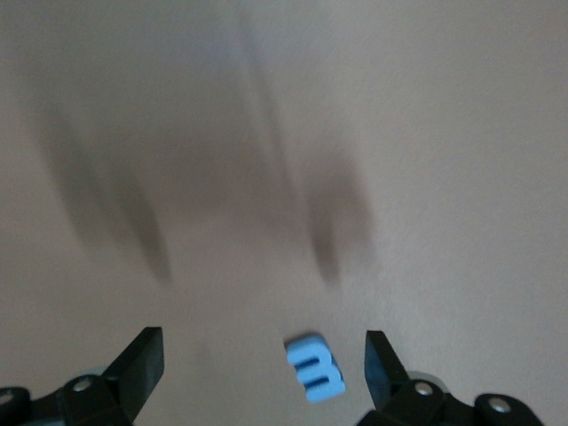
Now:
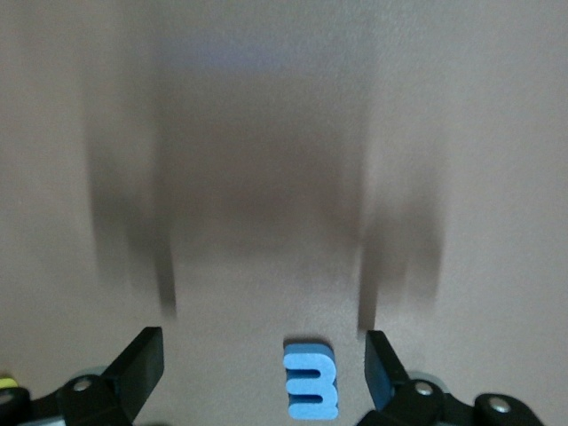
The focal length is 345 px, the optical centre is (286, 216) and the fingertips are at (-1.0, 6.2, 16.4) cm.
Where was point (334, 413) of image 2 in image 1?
[342, 387]
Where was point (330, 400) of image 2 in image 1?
[335, 378]
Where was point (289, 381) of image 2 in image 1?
[298, 373]
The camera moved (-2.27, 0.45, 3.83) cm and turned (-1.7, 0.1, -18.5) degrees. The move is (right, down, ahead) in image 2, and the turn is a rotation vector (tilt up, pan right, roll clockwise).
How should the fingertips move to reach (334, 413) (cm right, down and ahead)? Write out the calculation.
Match in image 1: (342, 387)
Lens distortion: small
With the camera's turn undone = (342, 387) rotated by (1.7, -0.1, 18.5) degrees = (286, 383)
Parallax in x = 286 − 334 = -48 px
Pixels from centre = 286 − 286 = 0 px
Depth = (focal length × move right − pixels from centre × move ahead) / parallax = (345 × (-2.27) − 0 × 3.83) / (-48) = (-783.15 − 0) / (-48) = -783.15 / (-48) = 16.3 cm
Right of the camera = (x − centre x) × depth / focal length = (334 − 286) × 16.3 / 345 = 2.3 cm
Down from the camera = (y − centre y) × depth / focal length = (413 − 216) × 16.3 / 345 = 9.3 cm
Offset = (right, down, depth) − fingertips = (2.3, 9.3, 16.3) − (-1.0, 6.2, 16.4) = (3.3, 3.1, -0.1) cm
If I closed now, would that point be between the fingertips? no
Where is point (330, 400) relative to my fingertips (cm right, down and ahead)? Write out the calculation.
Match in image 1: (335, 378)
Lens distortion: small
With the camera's turn undone = (335, 378) rotated by (1.7, -0.1, 18.5) degrees = (282, 373)
Parallax in x = 282 − 330 = -48 px
Pixels from centre = 282 − 286 = -4 px
Depth = (focal length × move right − pixels from centre × move ahead) / parallax = (345 × (-2.27) − (-4) × 3.83) / (-48) = (-783.15 − (-15.32)) / (-48) = -767.83 / (-48) = 16.0 cm
Right of the camera = (x − centre x) × depth / focal length = (330 − 286) × 16.0 / 345 = 2.0 cm
Down from the camera = (y − centre y) × depth / focal length = (400 − 216) × 16.0 / 345 = 8.5 cm
Offset = (right, down, depth) − fingertips = (2.0, 8.5, 16.0) − (-1.0, 6.2, 16.4) = (3.0, 2.3, -0.4) cm
If I closed now, would that point be between the fingertips? no
